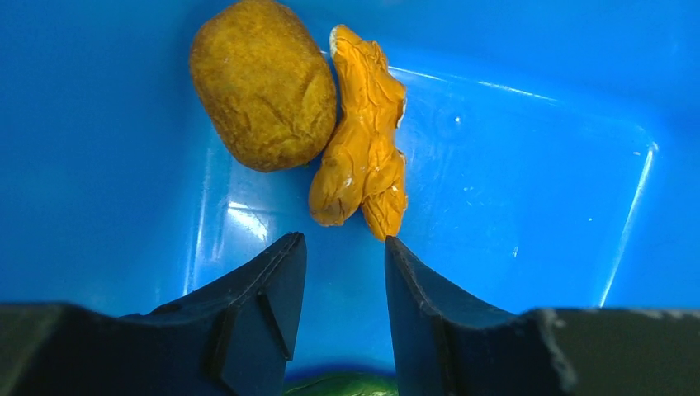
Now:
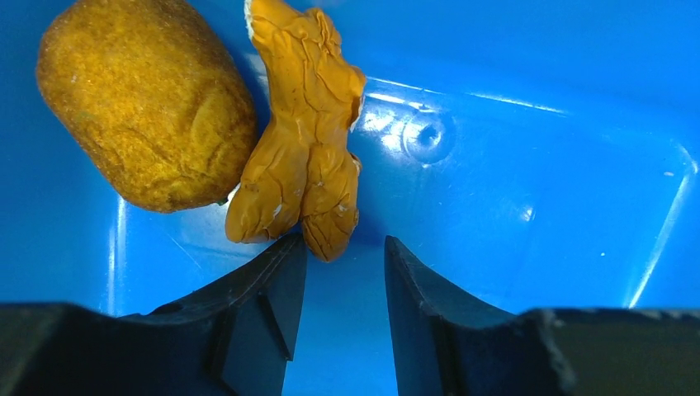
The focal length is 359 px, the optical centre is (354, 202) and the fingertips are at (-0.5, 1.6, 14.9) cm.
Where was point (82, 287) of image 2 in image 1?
[164, 247]
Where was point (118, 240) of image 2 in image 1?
[202, 201]
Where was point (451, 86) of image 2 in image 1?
[466, 76]
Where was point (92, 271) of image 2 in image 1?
[175, 232]
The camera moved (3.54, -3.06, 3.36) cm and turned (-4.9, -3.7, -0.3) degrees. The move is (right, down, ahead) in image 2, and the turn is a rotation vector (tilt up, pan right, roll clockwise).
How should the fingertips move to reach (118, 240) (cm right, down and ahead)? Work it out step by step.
Same point in image 1: (202, 201)
Lens distortion: small
Without the rotation = (202, 201) rotated by (4.9, 3.7, 0.3) degrees = (228, 170)
Disparity in x = 228 − 118 = 110 px
Pixels from centre = 228 − 354 = -126 px
Depth = (focal length × move right − pixels from centre × move ahead) / disparity = (359 × 3.54 − (-126) × 3.36) / 110 = (1270.86 − (-423.36)) / 110 = 1694.22 / 110 = 15.4 cm
Right of the camera ≈ -10.3 cm
Down from the camera ≈ 1.7 cm
From the fingertips = (right, down, depth) − fingertips = (-10.3, 1.7, 15.4) − (-0.5, 1.6, 14.9) = (-9.8, 0.1, 0.5) cm
Between the fingers? no
